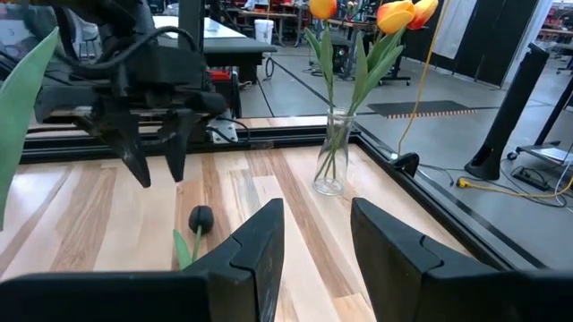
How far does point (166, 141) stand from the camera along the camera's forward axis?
340 millimetres

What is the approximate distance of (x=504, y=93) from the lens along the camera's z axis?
480.3 centimetres

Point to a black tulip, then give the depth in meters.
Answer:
(201,217), 0.396 meters

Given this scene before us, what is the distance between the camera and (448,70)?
5.553 metres

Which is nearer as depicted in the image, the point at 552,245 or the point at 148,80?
the point at 148,80

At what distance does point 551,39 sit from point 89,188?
6407mm

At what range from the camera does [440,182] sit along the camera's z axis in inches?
87.62

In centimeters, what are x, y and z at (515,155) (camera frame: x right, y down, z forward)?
(205.5, -6.5, 262.0)

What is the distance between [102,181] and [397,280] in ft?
1.793

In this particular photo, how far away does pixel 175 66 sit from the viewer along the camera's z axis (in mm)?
278

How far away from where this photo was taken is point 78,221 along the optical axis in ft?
1.325

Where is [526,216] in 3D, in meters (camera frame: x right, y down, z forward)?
(1.606, 0.372, 1.946)

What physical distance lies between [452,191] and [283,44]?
4.714m

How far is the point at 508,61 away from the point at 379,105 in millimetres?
2723

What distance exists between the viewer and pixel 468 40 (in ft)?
16.802

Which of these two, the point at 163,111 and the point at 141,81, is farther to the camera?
the point at 163,111

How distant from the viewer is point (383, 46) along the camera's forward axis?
362 millimetres

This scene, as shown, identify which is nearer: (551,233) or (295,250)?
(295,250)
